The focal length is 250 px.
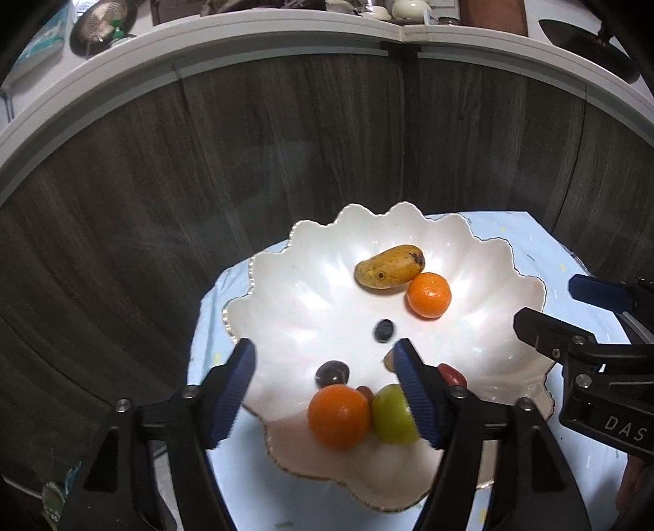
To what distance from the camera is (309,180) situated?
399 millimetres

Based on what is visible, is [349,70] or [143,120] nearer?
[143,120]

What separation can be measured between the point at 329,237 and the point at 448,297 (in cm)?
13.9

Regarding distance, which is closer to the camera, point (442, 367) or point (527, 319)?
point (527, 319)

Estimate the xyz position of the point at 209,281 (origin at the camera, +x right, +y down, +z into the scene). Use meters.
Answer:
(-0.181, 0.005, 0.365)

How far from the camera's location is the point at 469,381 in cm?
18.4

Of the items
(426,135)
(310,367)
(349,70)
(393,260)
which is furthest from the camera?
(426,135)

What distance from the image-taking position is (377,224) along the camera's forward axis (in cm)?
27.5

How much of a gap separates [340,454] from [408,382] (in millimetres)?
99

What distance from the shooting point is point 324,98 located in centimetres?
32.7

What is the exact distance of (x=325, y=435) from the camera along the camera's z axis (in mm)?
141

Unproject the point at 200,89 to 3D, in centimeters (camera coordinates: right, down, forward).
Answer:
(-14.8, -22.6, 20.9)

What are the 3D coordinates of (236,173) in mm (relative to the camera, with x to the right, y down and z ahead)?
(-121, -144, 309)

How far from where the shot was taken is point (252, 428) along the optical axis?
180 mm

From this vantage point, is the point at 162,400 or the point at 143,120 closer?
the point at 143,120

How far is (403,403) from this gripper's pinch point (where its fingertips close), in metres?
0.069

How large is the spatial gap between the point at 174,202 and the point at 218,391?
0.283 meters

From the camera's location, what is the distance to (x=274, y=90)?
10.68 inches

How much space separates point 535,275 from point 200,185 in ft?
1.530

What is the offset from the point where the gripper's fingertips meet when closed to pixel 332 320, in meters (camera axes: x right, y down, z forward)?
(0.008, 0.008, 0.119)

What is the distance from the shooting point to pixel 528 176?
0.323 m

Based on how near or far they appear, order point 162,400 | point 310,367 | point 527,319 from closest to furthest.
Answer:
point 527,319, point 310,367, point 162,400

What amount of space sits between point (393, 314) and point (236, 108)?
31.4 centimetres

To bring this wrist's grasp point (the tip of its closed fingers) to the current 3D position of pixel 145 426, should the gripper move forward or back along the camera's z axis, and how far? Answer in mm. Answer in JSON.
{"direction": "back", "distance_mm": 75}

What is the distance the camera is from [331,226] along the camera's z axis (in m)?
0.271

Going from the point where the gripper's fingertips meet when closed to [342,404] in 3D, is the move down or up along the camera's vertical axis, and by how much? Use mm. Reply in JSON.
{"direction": "down", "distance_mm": 45}

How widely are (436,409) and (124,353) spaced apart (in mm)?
437
